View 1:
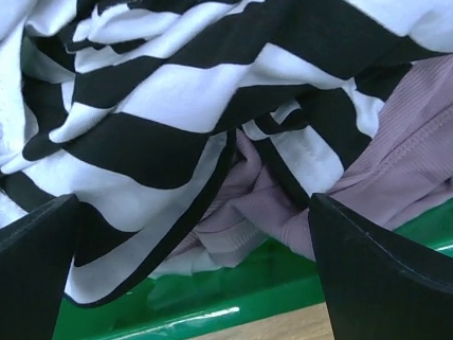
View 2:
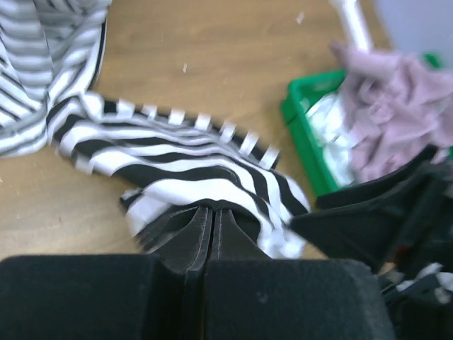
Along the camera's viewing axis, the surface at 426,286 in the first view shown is 7.2 cm out.
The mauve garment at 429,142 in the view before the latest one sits 17.7 cm from the camera.
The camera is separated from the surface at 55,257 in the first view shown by 12.5 cm.
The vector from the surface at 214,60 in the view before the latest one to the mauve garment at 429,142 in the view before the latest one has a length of 10.9 cm.
